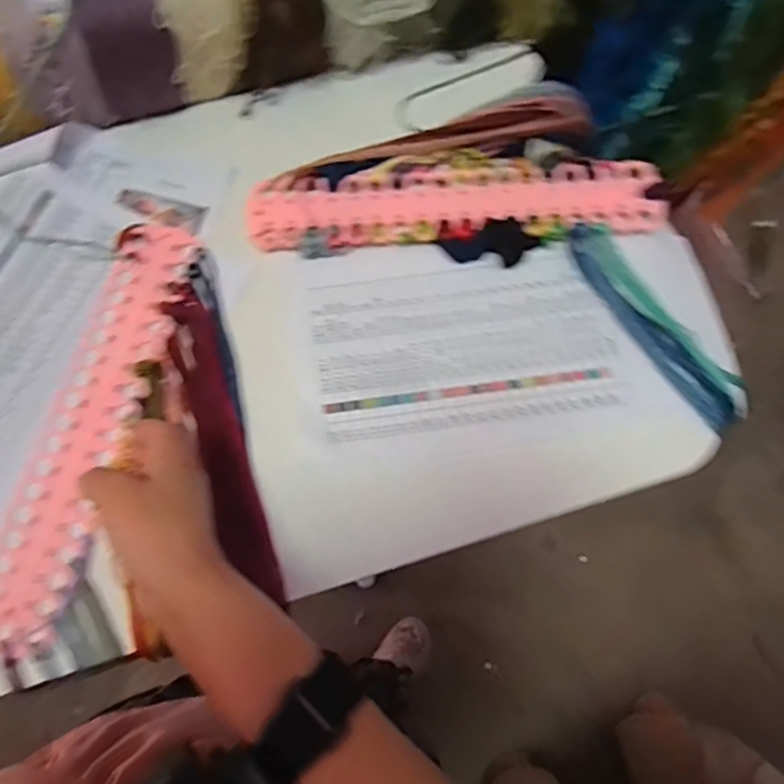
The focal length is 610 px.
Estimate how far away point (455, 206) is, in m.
0.439
